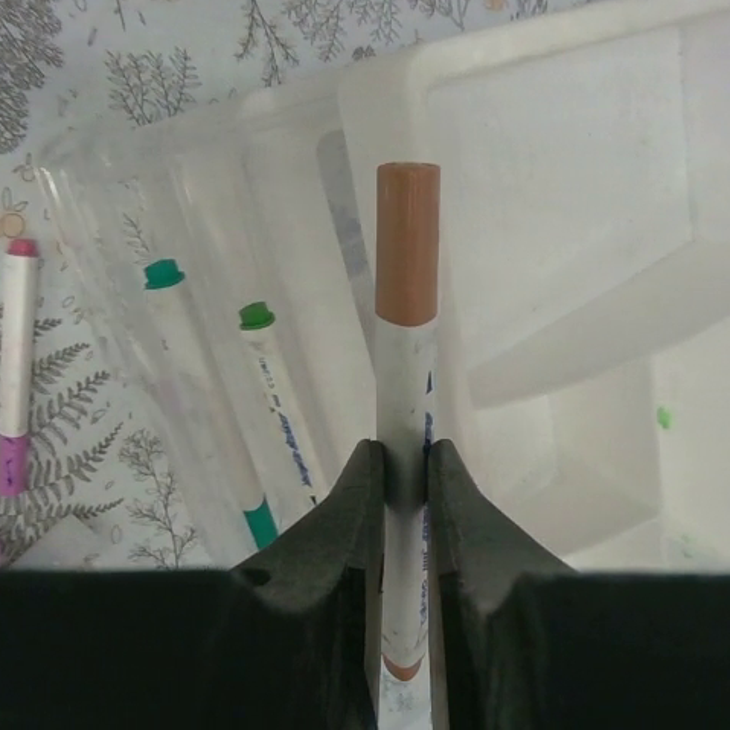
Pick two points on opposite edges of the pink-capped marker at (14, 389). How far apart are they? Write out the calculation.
True size ≈ 12.3 cm
Opposite edges: (10, 496), (21, 238)
Apparent size = √((21 − 10)² + (496 − 238)²) = 258 px
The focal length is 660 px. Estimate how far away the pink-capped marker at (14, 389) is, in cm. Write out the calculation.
Depth = focal length × true size / apparent size = 660 × 12.3 / 258 = 31.5 cm
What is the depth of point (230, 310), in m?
0.225
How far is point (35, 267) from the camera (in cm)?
30.7
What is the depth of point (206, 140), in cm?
26.1
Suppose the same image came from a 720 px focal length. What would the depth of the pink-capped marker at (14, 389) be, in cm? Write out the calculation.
Depth = focal length × true size / apparent size = 720 × 12.3 / 258 = 34.3 cm
